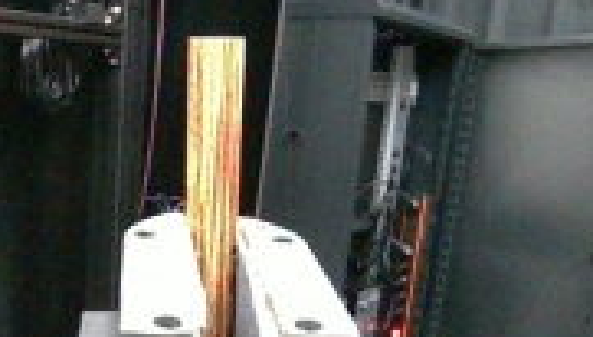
(1) From where the camera stands, is point (437, 148) or point (358, 106) closer?
Solution: Point (358, 106).
(2) ok so point (574, 73) and point (109, 253), which one is further away from the camera in this shot
Solution: Point (574, 73).
(3) How far would I have to move to get from point (358, 106) to point (437, 148) in a straight line?
Solution: 0.53 m.
(4) Of the two, point (50, 24) and point (293, 145), which is closest to the camera?
Solution: Point (50, 24).
(5) Is the gap between the camera and point (352, 204) smaller than 3 m?
Solution: Yep.
